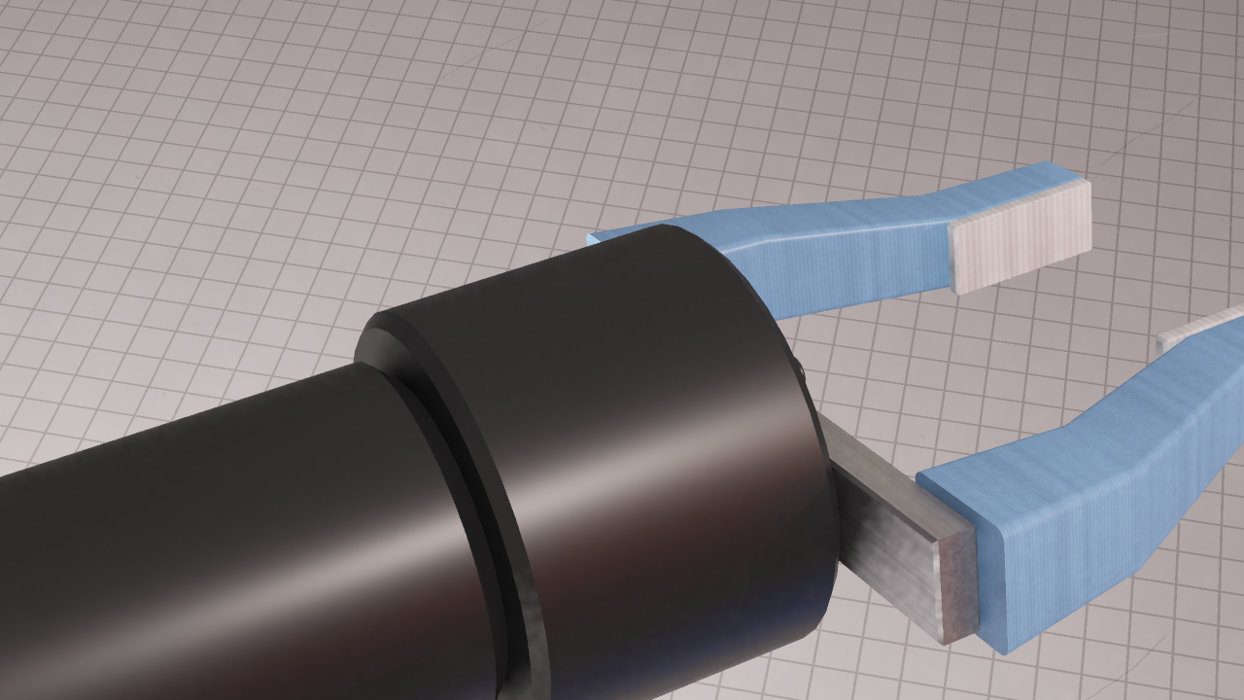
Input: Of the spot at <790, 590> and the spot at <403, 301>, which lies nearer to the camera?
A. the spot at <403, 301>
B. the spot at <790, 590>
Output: B. the spot at <790, 590>
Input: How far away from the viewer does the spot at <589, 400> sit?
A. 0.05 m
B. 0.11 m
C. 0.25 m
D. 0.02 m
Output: C. 0.25 m
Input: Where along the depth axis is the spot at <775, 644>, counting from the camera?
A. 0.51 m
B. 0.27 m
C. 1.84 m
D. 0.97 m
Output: B. 0.27 m
